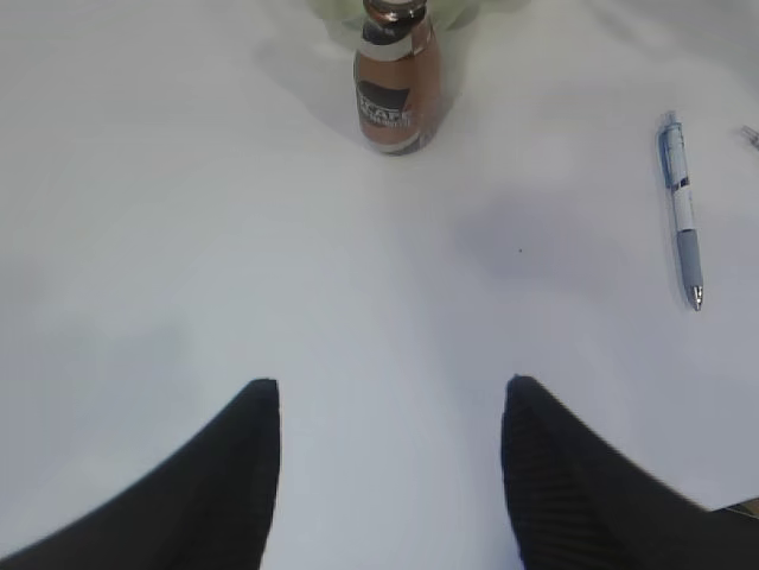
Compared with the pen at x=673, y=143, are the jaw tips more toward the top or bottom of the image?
bottom
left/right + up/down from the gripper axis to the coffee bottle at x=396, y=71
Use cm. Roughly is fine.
1 right / 6 up
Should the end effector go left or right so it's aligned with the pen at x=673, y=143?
right
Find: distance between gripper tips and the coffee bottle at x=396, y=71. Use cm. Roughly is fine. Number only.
27
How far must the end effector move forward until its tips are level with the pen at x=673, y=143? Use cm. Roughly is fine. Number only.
33
